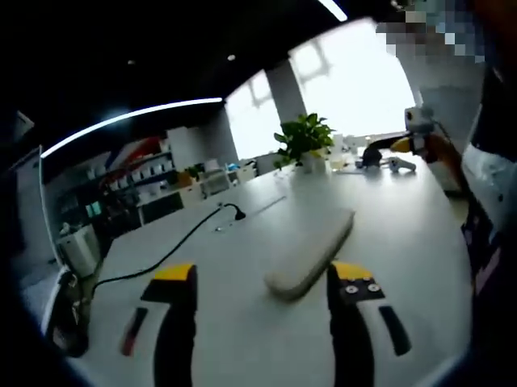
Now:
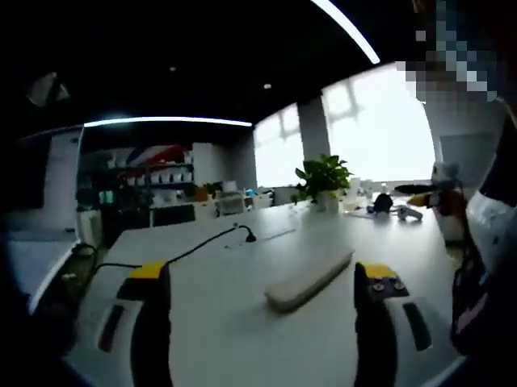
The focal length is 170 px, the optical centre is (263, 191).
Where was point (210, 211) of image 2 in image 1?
[196, 195]
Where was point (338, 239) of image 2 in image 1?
[333, 199]
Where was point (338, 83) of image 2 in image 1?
[305, 43]
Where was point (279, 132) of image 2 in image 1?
[252, 101]
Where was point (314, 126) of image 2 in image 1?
[286, 89]
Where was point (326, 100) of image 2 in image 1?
[295, 62]
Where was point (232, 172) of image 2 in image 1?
[210, 151]
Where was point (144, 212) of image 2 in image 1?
[133, 212]
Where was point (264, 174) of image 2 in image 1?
[243, 146]
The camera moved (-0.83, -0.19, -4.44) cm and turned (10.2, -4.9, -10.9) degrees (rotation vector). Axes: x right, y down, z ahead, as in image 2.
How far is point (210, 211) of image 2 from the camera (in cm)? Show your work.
Match in image 1: (196, 195)
Lens distortion: small
Without the rotation = (196, 195) rotated by (-10.2, 4.9, 10.9) degrees = (209, 214)
Parallax in y = 214 - 211 = 3 px, too small to triangulate
Estimated depth ≈ 289.9 cm
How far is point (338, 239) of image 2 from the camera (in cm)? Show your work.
Match in image 1: (333, 199)
Lens distortion: too large to triangulate
Estimated depth ≈ 49.8 cm
